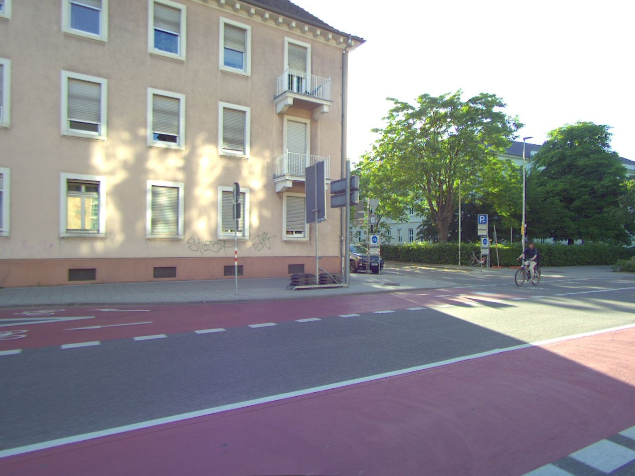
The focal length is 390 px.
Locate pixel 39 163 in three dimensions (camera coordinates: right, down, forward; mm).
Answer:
(-9324, -2396, 12650)

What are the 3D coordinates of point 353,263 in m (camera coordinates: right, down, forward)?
(2.06, 1.45, 22.84)

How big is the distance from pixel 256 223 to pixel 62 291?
8.10 meters

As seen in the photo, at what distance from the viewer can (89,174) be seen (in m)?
13.4

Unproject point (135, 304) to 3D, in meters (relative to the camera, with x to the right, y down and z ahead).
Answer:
(-4.33, 1.51, 9.04)

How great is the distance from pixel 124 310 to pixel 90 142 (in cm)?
801

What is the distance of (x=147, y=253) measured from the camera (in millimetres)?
14506

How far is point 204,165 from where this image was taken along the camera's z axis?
15.7m

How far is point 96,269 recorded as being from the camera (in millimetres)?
13536

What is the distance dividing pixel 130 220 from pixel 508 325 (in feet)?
41.9

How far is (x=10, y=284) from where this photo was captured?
1193cm

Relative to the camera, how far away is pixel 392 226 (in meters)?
61.5

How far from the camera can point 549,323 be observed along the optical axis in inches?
287

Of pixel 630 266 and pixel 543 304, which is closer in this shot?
pixel 543 304

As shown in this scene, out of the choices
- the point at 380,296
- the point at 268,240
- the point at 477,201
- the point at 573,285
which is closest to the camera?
the point at 380,296

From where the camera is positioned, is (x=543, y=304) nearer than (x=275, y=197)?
Yes

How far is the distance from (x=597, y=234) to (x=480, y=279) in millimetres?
26528

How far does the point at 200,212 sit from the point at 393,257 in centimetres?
2551

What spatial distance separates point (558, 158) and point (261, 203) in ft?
117

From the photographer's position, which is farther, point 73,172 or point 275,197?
point 275,197

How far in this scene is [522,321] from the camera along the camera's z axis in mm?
7422

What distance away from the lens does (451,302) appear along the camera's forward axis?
1001 cm

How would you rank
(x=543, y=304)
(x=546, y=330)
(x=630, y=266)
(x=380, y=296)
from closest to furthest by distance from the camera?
(x=546, y=330) < (x=543, y=304) < (x=380, y=296) < (x=630, y=266)
